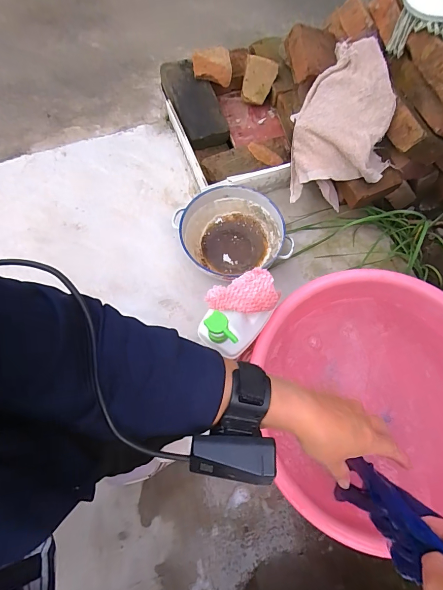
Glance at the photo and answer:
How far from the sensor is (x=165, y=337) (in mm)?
309

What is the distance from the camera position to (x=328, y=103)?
0.702 metres

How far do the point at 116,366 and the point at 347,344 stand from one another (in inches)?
19.80

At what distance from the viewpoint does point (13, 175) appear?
0.922m

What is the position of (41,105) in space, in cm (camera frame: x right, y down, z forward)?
(-50.6, -53.7, 100.8)

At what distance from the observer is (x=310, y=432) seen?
30.6 centimetres

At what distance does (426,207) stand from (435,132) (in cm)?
28.0

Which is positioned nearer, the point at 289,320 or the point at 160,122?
the point at 289,320

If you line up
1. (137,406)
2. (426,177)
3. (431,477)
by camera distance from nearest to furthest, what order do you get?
(137,406) → (431,477) → (426,177)

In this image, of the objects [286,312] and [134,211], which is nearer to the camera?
[286,312]

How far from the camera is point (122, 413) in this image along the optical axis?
0.273m

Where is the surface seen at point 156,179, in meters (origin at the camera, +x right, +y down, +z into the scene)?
(-0.174, -0.312, 0.942)

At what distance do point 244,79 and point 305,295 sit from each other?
0.720m

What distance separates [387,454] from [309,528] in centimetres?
39.5

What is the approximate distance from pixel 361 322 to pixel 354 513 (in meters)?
0.324

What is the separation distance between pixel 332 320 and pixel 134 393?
0.485m

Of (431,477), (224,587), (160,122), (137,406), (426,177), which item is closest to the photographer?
(137,406)

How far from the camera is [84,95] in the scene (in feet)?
3.415

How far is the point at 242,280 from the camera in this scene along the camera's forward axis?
550 millimetres

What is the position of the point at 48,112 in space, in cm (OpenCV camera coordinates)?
(-48.2, -51.6, 100.2)

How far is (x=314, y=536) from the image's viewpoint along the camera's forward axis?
0.616m

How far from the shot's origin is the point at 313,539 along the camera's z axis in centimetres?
61.5

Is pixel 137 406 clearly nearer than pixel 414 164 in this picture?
Yes
